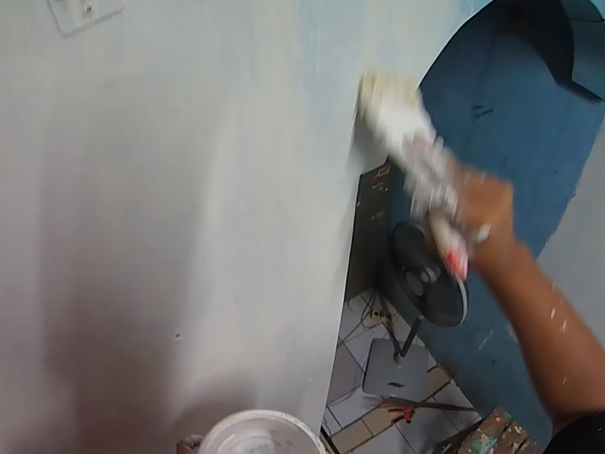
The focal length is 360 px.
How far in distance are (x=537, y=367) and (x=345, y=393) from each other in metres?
1.803

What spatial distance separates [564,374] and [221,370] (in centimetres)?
41.8

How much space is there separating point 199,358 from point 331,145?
0.955 ft

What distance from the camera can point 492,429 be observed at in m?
1.076

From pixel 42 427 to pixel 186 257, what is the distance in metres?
0.320

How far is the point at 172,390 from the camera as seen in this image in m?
0.426

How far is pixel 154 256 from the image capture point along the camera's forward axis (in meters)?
0.287

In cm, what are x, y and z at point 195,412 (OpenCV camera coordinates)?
(-16.5, 29.1, 49.7)

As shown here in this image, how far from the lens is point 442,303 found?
1.197 metres

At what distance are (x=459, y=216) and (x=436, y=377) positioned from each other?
77.73 inches

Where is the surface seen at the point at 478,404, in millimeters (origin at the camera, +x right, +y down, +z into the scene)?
(1081, 1007, 1765)

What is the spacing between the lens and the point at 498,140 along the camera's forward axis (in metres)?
1.233

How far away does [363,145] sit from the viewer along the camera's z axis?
338 mm

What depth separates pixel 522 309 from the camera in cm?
28.1

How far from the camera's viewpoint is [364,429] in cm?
171.1

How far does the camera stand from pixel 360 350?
2047 millimetres

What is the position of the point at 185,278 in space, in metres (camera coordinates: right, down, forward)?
(-0.109, 0.047, 0.322)
